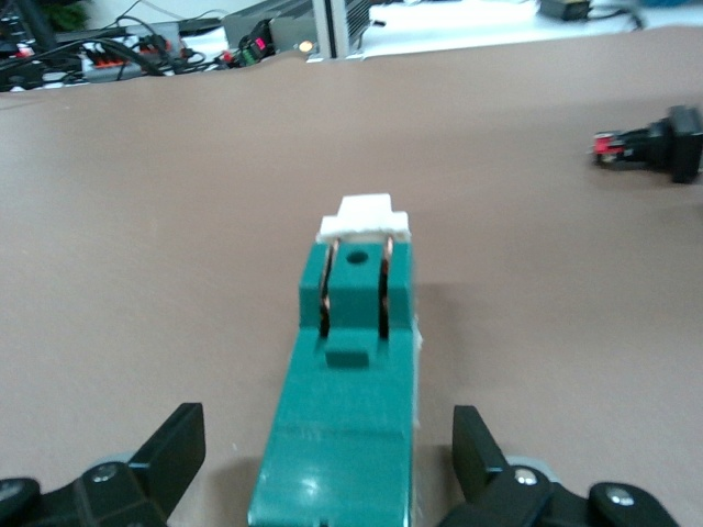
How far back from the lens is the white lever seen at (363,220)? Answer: 18cm.
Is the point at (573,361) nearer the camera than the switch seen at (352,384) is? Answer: No.
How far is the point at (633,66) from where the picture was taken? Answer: 47cm.
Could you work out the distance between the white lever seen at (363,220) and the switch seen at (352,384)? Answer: 7cm.
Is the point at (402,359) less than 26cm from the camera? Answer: Yes.
